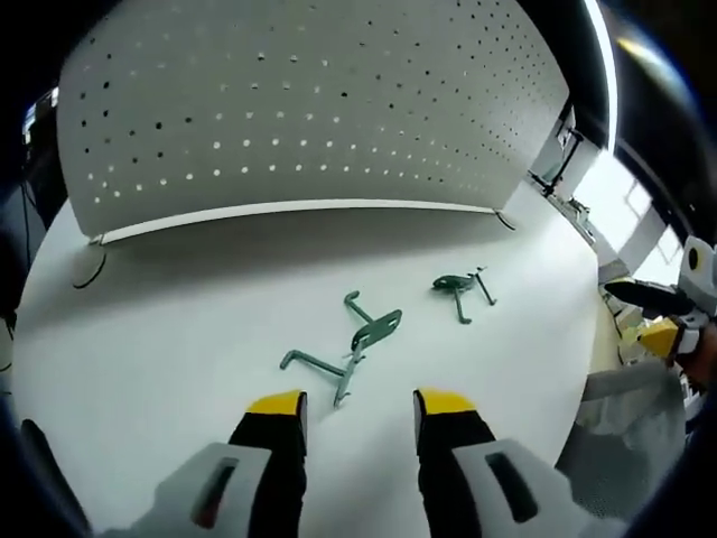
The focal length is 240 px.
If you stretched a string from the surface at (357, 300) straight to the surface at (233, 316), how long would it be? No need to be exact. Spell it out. Nine centimetres.
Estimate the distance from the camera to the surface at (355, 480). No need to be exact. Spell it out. Ten centimetres.
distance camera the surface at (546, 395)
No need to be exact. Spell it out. Seventeen centimetres.
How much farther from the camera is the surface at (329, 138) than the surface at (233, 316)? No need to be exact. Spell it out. Five centimetres.
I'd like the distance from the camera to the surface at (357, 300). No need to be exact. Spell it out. Nineteen centimetres.
